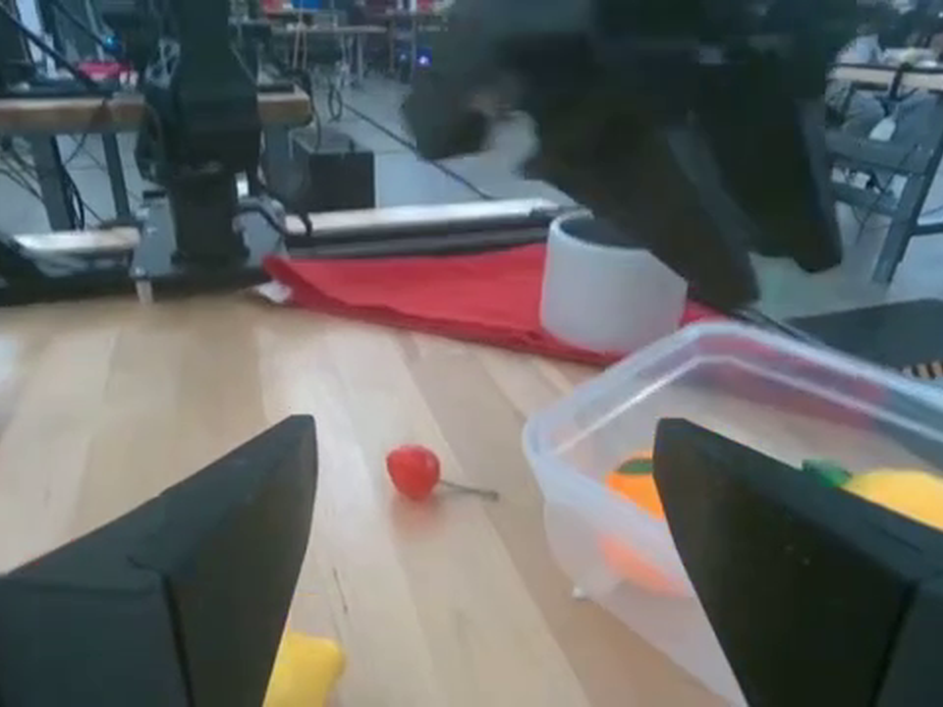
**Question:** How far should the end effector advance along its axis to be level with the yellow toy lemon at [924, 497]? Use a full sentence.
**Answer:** In the pointing direction, the distance still to close between the jaws and the yellow toy lemon at [924, 497] is 115 mm.

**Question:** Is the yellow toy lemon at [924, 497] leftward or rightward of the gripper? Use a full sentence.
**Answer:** From the hand's current position, the yellow toy lemon at [924, 497] is to the right.

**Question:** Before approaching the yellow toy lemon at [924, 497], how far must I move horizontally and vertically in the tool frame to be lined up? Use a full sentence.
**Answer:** It's 187 mm right and 85 mm down in the gripper's frame.

